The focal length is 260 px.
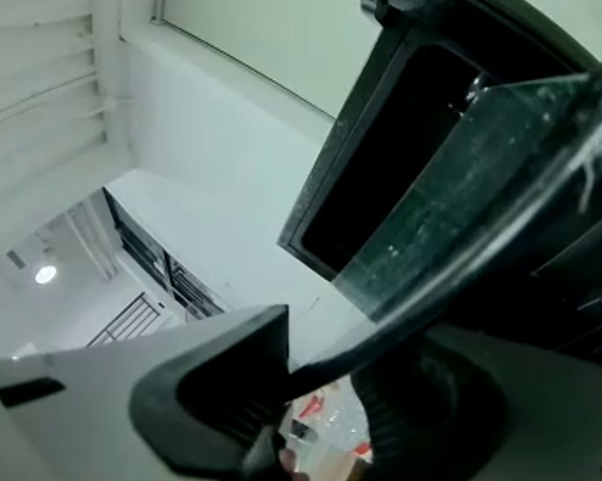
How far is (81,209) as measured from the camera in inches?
171.12

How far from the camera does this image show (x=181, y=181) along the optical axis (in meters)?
1.792

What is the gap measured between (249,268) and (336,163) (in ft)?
6.135

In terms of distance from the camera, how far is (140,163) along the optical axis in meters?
2.010

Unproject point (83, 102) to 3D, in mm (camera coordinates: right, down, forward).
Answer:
(-1640, -909, 1454)

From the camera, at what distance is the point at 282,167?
117.9 cm

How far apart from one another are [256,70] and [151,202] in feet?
5.953

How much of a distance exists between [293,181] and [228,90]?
20.31 inches

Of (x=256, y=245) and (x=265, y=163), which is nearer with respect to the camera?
(x=265, y=163)

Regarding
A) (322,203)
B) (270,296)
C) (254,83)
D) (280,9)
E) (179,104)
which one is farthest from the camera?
(270,296)

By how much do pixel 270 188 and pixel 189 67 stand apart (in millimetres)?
734

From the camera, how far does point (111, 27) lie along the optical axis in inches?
42.61

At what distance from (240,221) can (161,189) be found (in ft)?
2.995

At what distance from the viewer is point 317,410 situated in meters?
1.119

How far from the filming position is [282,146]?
109.2cm

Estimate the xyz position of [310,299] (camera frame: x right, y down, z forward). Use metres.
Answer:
(0.065, 0.421, 1.892)

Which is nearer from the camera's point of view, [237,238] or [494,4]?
[494,4]

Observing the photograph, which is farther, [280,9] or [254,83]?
[254,83]

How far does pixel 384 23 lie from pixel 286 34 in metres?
1.051

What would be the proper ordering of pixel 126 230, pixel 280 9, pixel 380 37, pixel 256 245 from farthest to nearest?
pixel 126 230
pixel 256 245
pixel 280 9
pixel 380 37

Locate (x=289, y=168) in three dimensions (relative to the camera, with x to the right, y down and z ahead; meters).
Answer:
(-0.054, -0.322, 1.159)

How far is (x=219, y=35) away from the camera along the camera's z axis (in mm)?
1062

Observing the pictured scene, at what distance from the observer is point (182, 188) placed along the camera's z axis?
184.2 centimetres
